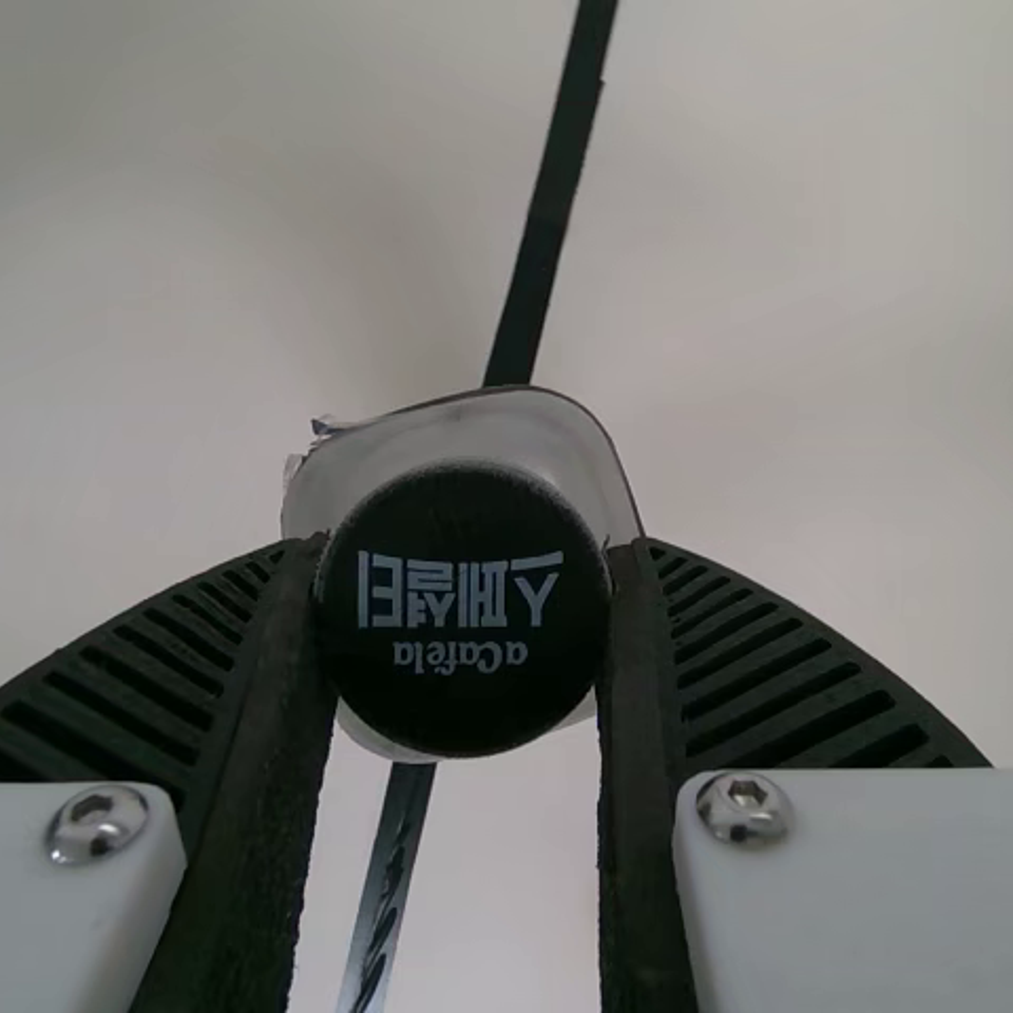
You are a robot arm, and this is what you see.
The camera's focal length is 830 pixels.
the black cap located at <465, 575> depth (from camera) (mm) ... 104
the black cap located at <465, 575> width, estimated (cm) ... 3.7
